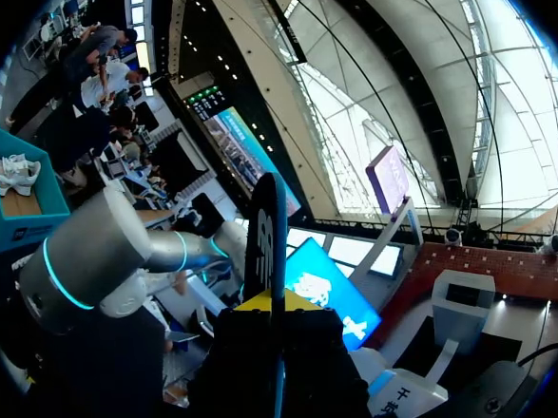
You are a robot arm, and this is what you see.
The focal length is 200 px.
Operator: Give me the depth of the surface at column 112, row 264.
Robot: 13 centimetres.
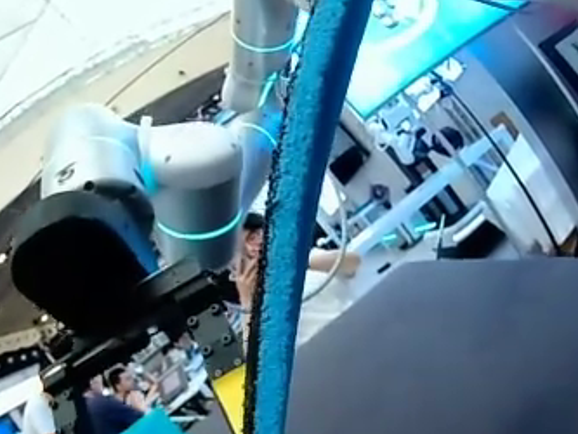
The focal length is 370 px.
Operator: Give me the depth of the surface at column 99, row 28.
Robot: 421 centimetres.
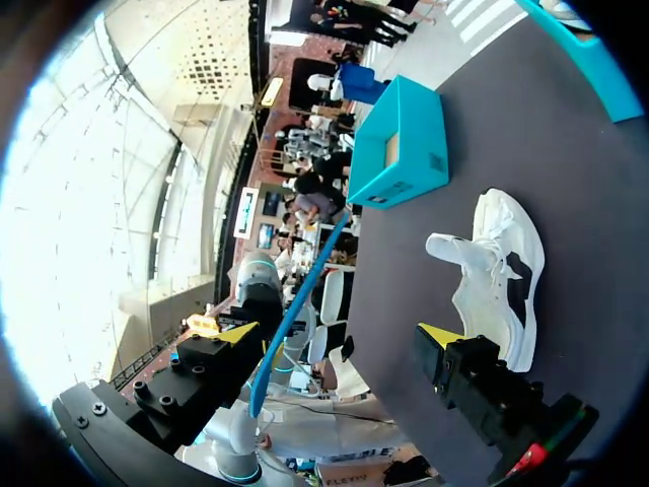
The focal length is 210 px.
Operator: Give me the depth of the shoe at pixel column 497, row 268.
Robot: 20 centimetres.
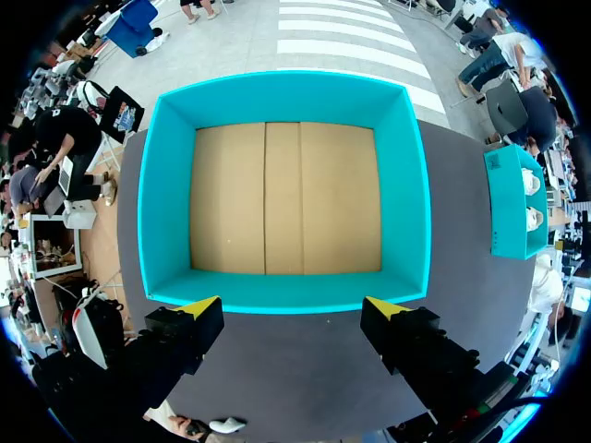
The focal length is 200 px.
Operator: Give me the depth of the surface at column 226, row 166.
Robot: 33 centimetres.
